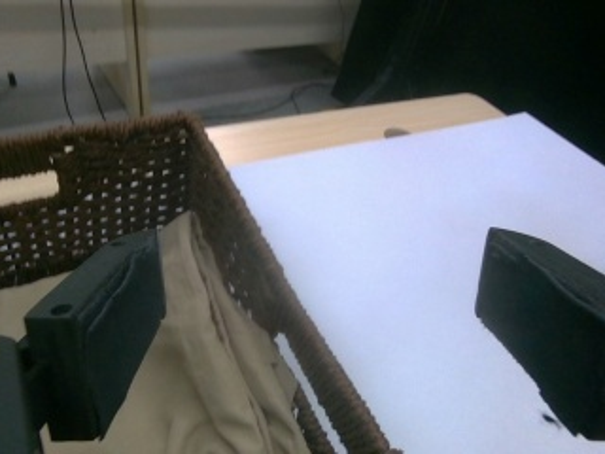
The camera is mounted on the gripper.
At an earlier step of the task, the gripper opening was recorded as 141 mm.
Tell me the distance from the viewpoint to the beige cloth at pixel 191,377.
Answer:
21.1 centimeters
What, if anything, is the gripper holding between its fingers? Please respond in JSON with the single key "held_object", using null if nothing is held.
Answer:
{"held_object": null}
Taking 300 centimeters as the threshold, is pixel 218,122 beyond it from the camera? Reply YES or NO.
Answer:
NO
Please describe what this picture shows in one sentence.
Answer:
A dark brown woven basket containing a beige cloth stands beside a white surface with a light wooden edge, seen between two dark gripper fingers.
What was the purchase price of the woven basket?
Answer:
The price of the basket cannot be determined from the photo.
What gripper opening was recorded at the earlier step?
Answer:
The recorded gripper opening was 141 mm.
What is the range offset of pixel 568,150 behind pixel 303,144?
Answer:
8.7 centimeters
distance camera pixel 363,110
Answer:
62.7 centimeters
